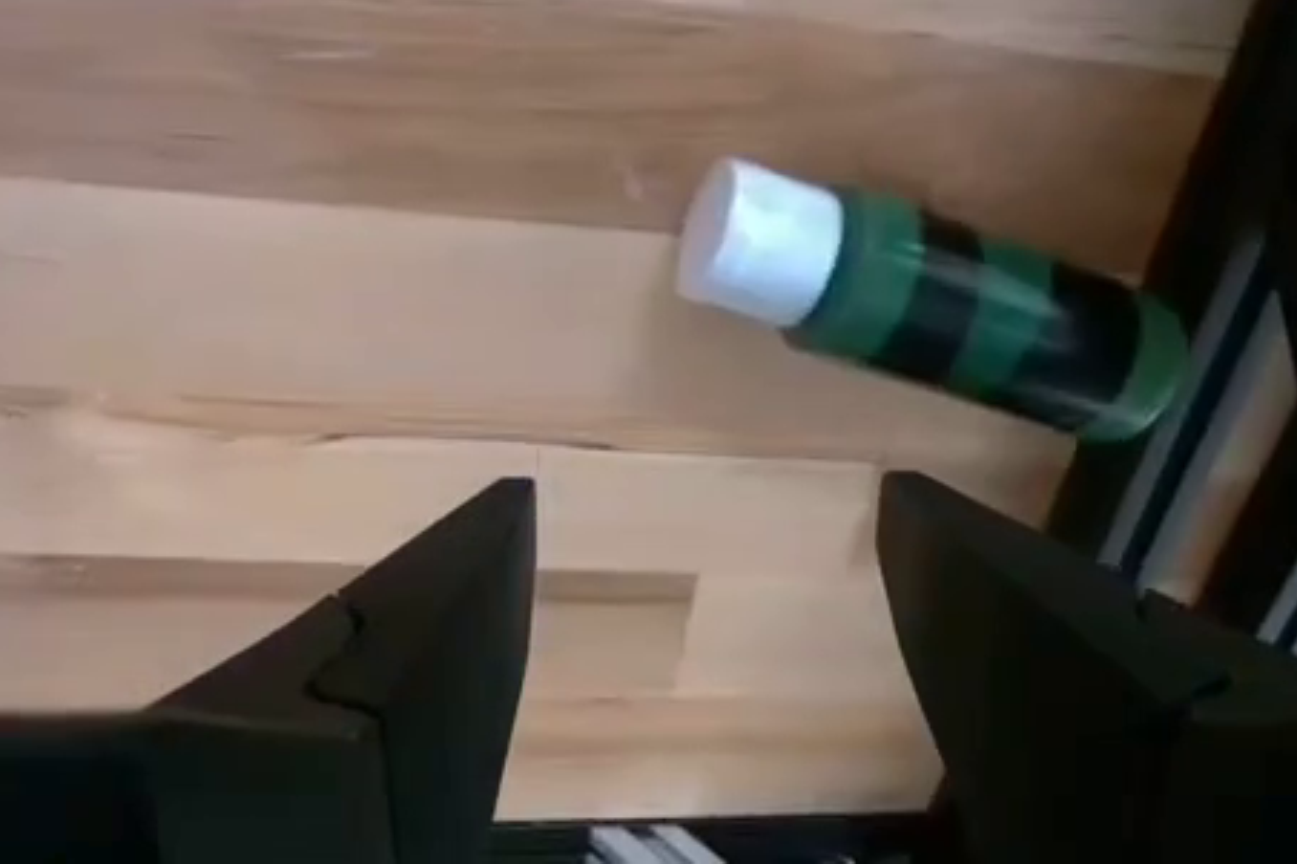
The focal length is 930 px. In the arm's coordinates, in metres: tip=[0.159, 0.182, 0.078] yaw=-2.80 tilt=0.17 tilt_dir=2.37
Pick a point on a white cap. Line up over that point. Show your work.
White cap: at (761, 245)
Spot straight below the gripper: (653, 207)
Offset right in the image ≈ 0.018 m
Offset up in the image ≈ 0.002 m
Image right, in the arm's axes = (cos(yaw), sin(yaw)) = (cos(-2.80), sin(-2.80)) = (-0.942, -0.335)
Image up, in the arm's axes = (-sin(yaw), cos(yaw)) = (0.335, -0.942)
Move = offset right * image right + offset up * image up = 0.018 * (-0.942, -0.335) + 0.002 * (0.335, -0.942) = (-0.016, -0.008) m
Goal = tip + move = (0.159, 0.182) + (-0.016, -0.008) = (0.143, 0.174) m
Length of the move = sqrt((-0.016)^2 + (-0.008)^2) = 0.018 m
Lined up before moving (within 0.02 m)? 0.018 < 0.02, so yes
